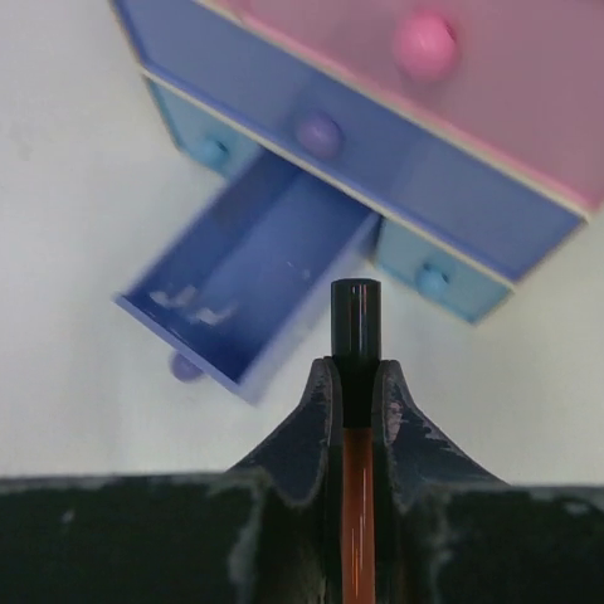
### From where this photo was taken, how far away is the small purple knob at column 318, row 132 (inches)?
Close to 9.3 inches.

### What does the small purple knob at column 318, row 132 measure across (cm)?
About 2.1 centimeters.

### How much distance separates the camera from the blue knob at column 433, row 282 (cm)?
Estimated at 30.7 centimeters.

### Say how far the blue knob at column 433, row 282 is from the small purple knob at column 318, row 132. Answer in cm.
roughly 11.1 centimeters

